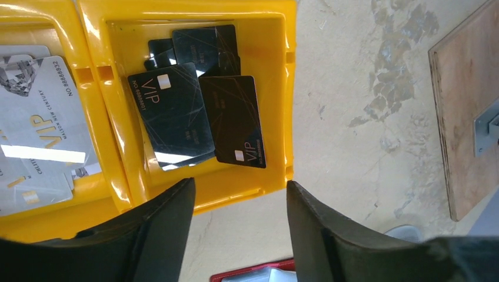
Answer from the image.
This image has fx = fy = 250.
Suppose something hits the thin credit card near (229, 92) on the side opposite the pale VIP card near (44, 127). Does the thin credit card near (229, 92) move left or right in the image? Left
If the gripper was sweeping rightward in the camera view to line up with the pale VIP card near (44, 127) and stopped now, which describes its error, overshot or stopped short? Overshot
